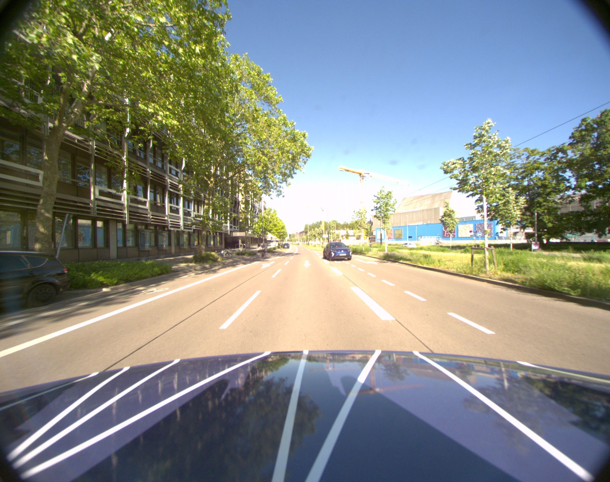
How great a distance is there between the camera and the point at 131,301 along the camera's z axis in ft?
22.4

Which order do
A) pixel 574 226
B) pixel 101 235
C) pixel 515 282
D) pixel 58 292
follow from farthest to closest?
1. pixel 574 226
2. pixel 101 235
3. pixel 515 282
4. pixel 58 292

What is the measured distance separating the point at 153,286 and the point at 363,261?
13.4 metres

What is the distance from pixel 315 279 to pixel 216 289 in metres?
4.10

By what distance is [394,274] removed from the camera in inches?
402

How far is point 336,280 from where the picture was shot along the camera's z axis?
30.2ft

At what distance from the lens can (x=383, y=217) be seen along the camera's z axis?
18.5 metres

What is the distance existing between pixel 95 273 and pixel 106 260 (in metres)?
9.00

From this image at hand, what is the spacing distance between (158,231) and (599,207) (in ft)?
176

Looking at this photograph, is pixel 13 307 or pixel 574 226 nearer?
pixel 13 307

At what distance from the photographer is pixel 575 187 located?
25.1m

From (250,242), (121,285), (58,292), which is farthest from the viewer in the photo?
(250,242)

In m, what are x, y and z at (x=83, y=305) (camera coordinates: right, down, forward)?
(-6.79, 1.90, 6.54)

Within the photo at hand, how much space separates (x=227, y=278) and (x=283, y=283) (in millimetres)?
3633

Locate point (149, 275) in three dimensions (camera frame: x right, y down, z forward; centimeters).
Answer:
(-762, 159, 1044)

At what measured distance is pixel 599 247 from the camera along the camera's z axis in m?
25.8

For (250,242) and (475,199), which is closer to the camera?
(475,199)

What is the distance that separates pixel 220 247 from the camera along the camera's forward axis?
37.4 meters

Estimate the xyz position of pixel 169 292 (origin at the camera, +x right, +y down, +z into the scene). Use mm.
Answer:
(-5118, 1839, 8008)

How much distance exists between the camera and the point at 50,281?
6230mm

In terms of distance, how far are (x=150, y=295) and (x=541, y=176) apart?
39778 millimetres

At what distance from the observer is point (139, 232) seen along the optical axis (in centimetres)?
1907

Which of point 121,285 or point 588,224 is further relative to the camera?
point 588,224
